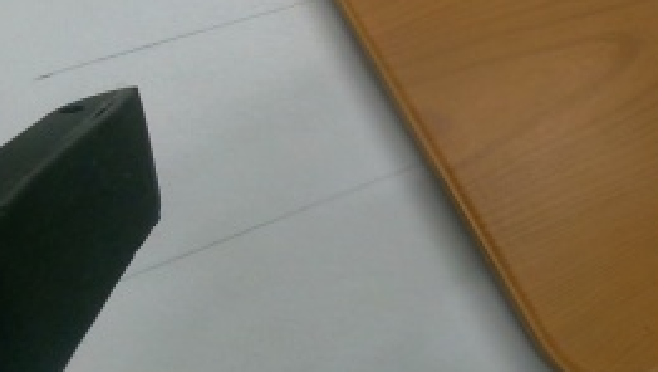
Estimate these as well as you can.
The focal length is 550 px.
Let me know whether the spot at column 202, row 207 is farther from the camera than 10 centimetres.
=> yep
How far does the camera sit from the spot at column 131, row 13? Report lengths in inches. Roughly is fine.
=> 9 inches
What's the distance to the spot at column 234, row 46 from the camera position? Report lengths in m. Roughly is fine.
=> 0.22 metres
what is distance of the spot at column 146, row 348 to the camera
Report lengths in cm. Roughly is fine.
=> 18 centimetres
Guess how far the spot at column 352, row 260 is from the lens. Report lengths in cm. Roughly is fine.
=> 19 centimetres
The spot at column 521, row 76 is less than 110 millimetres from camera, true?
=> nope
